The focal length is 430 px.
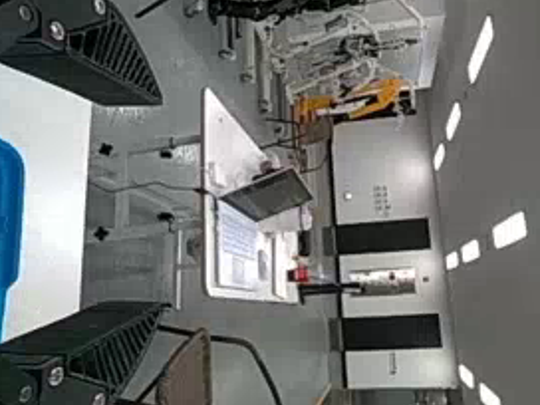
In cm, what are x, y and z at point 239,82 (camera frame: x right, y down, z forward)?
(-27.2, -110.5, 400.1)

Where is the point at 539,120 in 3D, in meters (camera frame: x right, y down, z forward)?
(2.531, -0.777, 3.813)

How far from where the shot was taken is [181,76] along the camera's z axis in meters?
2.827

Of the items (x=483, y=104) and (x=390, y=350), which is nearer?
(x=483, y=104)

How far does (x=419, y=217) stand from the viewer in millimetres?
8188

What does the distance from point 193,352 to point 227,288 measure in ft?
1.702

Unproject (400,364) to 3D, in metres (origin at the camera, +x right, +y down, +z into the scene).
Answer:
(2.707, 3.365, 8.723)

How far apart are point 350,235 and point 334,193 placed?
89.4 centimetres

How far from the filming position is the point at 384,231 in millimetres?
8355

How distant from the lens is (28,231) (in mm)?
505

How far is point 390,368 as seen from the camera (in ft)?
28.756

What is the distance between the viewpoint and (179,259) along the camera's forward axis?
7.732ft

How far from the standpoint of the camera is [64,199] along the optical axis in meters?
0.567

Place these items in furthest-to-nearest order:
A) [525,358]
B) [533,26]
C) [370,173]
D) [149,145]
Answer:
[370,173] > [525,358] > [533,26] > [149,145]

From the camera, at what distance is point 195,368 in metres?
1.647

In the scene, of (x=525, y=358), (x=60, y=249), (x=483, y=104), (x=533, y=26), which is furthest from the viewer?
(x=483, y=104)

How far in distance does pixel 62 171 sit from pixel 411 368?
30.734ft

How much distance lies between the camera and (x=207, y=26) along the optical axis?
3.359 m

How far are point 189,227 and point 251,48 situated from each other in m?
3.507

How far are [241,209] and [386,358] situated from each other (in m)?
8.463

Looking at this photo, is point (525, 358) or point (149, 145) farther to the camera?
point (525, 358)

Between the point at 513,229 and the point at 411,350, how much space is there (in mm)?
4800
